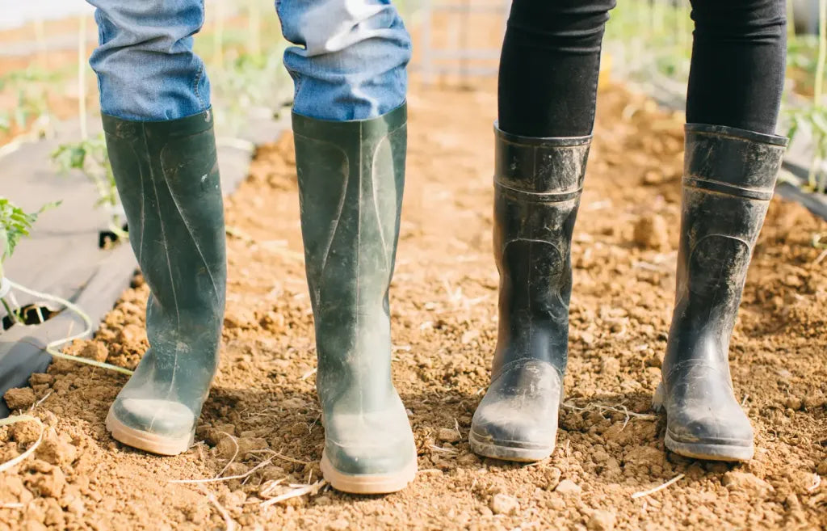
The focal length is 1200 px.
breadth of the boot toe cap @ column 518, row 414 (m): 0.09
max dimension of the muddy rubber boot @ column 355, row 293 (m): 0.41
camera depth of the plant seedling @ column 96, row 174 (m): 2.13
